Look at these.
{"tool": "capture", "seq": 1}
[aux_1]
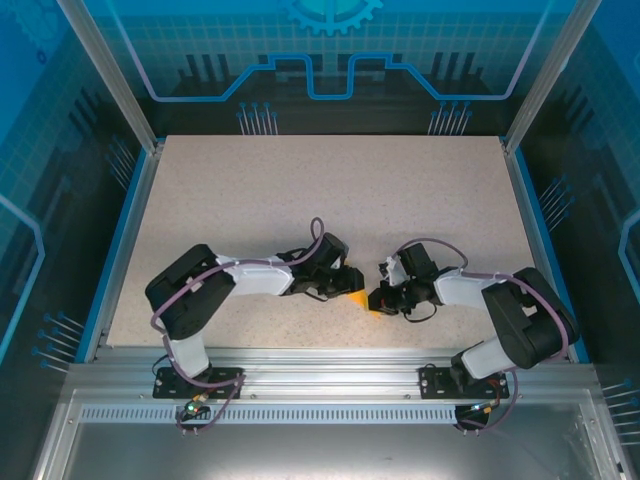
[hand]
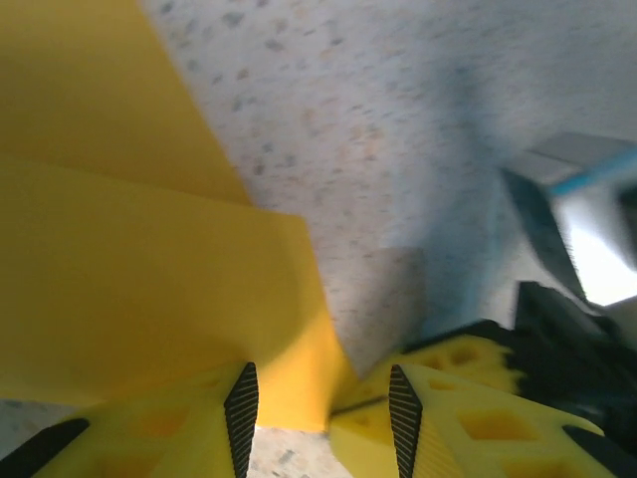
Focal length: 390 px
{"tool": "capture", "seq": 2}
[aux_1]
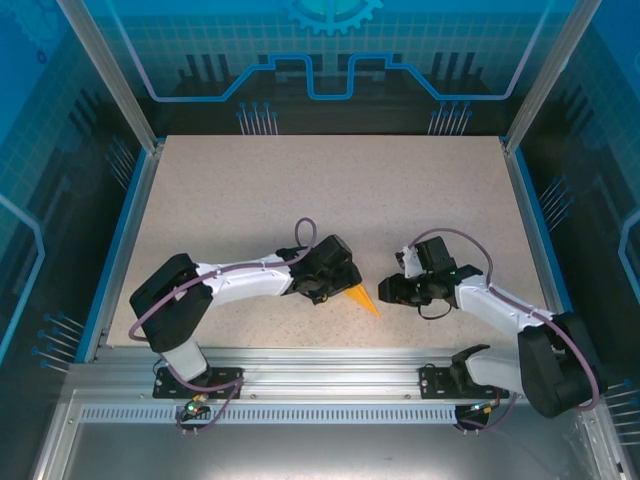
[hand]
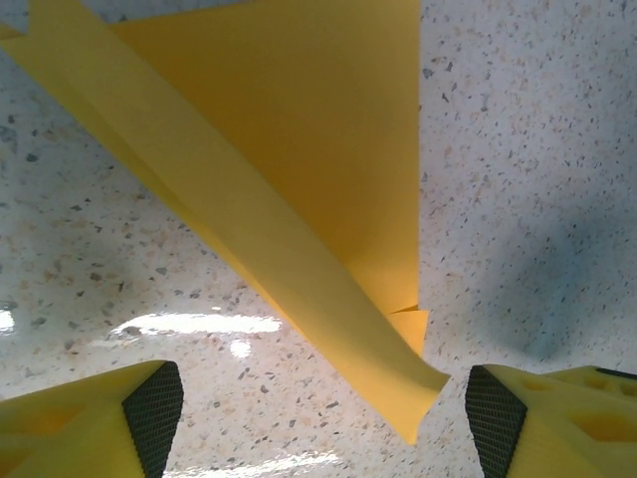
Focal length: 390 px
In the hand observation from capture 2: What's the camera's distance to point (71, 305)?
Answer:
Around 102 mm.
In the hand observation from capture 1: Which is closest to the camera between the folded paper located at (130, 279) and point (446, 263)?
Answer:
The folded paper located at (130, 279).
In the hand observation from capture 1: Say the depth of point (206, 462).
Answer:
Around 58 mm.
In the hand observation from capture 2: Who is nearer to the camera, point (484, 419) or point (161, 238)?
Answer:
Point (484, 419).
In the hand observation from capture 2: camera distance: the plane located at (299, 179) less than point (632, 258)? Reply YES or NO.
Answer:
YES.
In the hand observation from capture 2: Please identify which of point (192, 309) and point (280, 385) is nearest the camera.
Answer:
Point (192, 309).
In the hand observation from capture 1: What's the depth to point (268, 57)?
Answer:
Around 96 mm.
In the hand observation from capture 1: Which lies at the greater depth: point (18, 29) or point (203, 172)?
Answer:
Point (203, 172).
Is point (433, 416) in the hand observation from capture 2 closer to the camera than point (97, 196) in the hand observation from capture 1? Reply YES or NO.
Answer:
NO.
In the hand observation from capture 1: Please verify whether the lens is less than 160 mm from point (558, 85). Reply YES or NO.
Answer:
NO.
